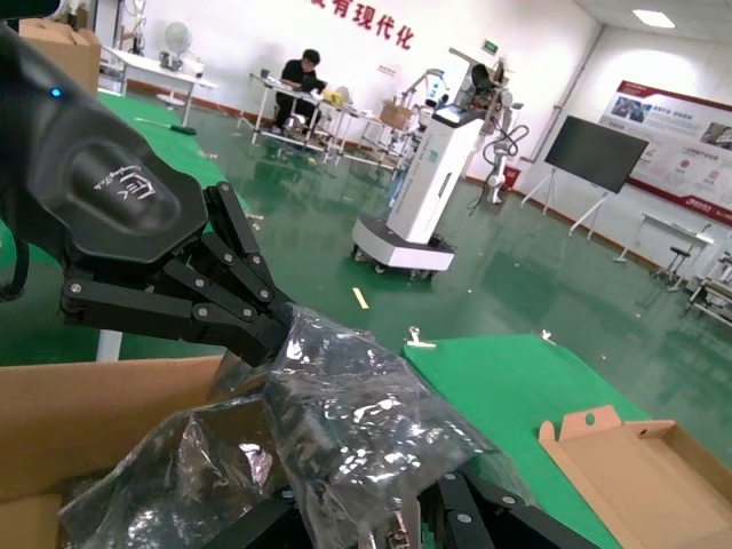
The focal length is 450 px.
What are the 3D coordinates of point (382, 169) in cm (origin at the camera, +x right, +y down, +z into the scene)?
(20.4, -154.9, 646.6)

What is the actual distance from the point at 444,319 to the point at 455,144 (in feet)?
3.75

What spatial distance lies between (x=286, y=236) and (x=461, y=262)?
1.72 meters

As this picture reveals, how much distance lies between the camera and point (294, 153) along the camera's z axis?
554.2 cm

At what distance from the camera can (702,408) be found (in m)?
3.20

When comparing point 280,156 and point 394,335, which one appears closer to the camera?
point 394,335

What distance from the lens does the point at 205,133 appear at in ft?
16.10

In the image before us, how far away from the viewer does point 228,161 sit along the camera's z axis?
4327mm

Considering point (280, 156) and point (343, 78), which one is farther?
point (343, 78)

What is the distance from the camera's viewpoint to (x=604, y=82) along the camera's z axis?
7.53 metres

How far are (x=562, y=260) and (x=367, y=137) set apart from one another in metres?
3.31

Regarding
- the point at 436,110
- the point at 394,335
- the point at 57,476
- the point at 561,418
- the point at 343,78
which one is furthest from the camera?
the point at 343,78

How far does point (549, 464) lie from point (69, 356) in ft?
5.24

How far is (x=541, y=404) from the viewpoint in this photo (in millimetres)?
984

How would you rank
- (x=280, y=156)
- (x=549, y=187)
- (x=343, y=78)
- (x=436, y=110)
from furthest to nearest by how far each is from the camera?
(x=549, y=187)
(x=343, y=78)
(x=280, y=156)
(x=436, y=110)

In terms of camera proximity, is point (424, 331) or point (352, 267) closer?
point (424, 331)

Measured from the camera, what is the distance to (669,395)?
3217 mm

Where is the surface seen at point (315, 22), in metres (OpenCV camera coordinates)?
(-0.721, -3.454, 6.023)

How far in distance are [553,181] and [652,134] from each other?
161.2 centimetres

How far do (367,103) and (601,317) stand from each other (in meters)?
4.66

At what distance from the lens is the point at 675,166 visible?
266.97 inches

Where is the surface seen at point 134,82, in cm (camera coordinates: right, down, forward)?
(-280.6, -233.3, 532.1)

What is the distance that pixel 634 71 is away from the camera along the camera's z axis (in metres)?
7.23
